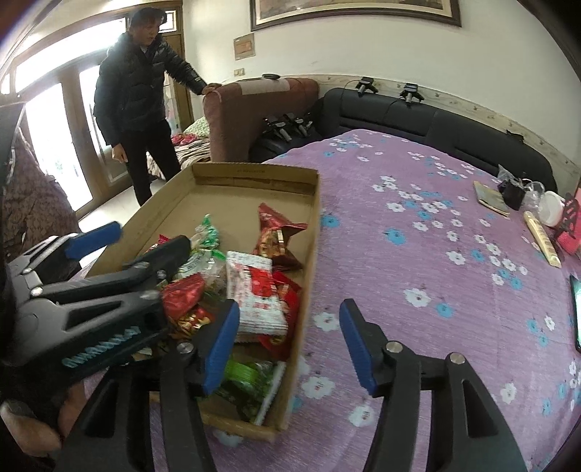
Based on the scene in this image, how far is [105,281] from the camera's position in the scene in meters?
0.069

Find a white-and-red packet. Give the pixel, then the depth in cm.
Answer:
(258,294), 14.6 cm

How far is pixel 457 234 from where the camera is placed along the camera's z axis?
24.6 cm

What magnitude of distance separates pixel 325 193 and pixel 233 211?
0.437 feet

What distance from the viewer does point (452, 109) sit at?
101.7 cm

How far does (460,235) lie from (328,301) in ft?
0.720

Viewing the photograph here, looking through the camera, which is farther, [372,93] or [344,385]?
[372,93]

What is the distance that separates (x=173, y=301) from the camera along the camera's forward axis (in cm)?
13.7

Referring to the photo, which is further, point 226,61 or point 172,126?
point 172,126

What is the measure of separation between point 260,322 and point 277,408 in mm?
62

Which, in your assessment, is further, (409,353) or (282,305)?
(282,305)

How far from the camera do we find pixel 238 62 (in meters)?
1.809

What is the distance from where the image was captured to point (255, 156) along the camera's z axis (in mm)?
1340

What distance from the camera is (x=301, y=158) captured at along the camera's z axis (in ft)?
1.351

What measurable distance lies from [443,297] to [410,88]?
1.560m

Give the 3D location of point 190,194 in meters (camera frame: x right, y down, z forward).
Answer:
(-0.152, -0.077, 0.312)

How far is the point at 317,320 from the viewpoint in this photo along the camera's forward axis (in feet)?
0.580

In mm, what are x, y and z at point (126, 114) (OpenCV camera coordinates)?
(-832, -664, 762)
